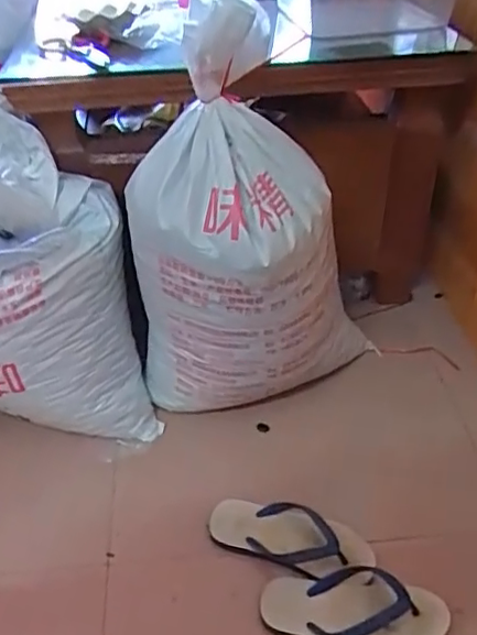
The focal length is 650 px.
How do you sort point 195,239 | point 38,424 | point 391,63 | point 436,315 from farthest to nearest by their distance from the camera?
point 436,315 > point 38,424 > point 391,63 > point 195,239

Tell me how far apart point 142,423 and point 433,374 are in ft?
1.747

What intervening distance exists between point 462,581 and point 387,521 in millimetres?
124

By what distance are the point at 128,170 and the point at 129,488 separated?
0.514 meters

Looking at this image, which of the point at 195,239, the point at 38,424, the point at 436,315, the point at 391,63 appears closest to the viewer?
the point at 195,239

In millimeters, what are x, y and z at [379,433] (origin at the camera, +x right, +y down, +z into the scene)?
(232, 190, 1075)

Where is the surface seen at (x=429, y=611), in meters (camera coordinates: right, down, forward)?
(0.244, 0.377, 0.840)

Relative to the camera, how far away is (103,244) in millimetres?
986

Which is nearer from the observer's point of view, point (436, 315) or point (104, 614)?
point (104, 614)

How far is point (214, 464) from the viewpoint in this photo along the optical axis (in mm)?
1046

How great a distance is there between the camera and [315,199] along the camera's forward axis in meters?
0.896

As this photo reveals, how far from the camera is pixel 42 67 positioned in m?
1.030

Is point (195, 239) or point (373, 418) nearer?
point (195, 239)

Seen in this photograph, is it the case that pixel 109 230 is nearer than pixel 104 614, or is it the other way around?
pixel 104 614

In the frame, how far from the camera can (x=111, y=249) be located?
1017mm

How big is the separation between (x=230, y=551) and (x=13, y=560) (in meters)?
0.388

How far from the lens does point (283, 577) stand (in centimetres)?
88.3

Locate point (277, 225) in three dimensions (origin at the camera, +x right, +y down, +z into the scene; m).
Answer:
(0.052, -0.125, 0.874)

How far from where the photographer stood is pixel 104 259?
998 mm

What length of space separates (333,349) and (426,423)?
20.0cm

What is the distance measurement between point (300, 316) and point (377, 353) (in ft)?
1.026

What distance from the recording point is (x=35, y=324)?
0.938 m

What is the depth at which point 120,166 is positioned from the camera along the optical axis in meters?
1.057
